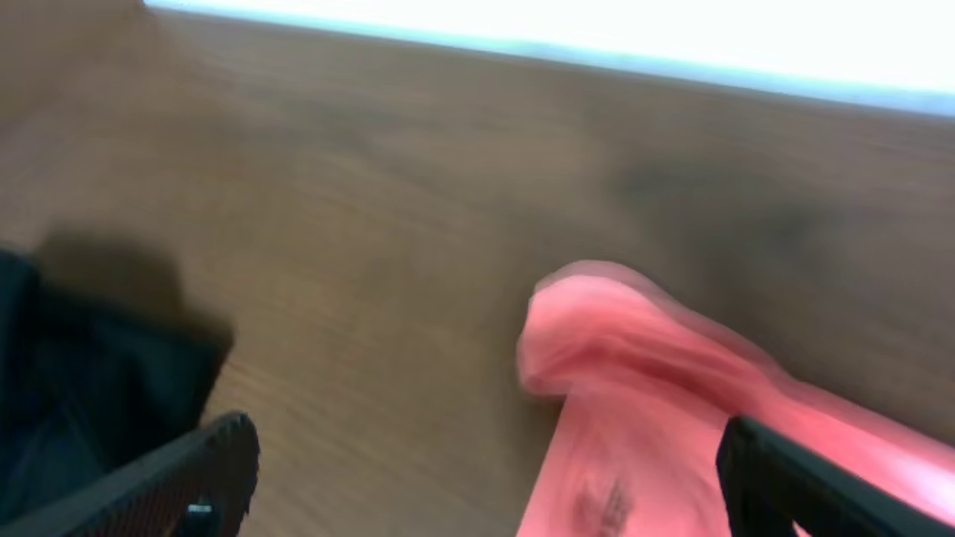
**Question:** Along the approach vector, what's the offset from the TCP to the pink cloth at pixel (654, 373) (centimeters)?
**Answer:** 10.8 cm.

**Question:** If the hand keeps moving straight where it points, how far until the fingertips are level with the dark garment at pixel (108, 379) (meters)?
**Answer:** 0.113 m.

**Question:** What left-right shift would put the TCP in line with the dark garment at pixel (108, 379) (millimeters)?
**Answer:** 180 mm to the left.

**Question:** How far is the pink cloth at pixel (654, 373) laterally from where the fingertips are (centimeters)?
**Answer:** 8.0 cm to the right.

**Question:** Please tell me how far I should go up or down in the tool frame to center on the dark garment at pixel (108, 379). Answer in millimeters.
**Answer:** 77 mm down.

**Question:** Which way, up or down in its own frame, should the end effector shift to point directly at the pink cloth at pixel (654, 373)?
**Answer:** Down.

